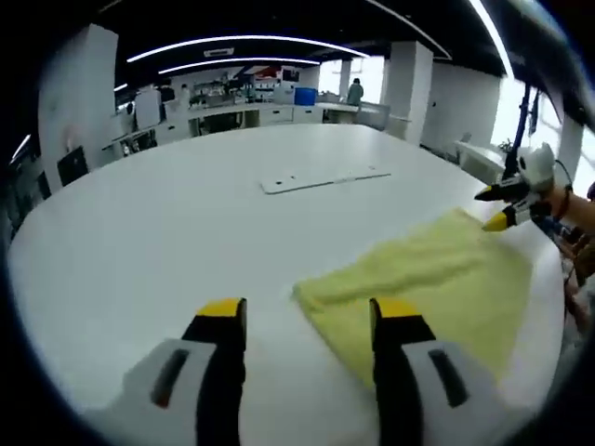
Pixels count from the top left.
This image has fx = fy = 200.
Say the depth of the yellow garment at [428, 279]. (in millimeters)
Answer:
185 millimeters.
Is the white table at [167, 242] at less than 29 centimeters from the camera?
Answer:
Yes.
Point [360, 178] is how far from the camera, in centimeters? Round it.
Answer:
40 centimeters.
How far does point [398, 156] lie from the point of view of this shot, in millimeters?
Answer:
578 millimeters.
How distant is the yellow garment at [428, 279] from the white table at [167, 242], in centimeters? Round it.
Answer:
33 centimeters.
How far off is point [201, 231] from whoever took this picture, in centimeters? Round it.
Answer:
24 centimeters.
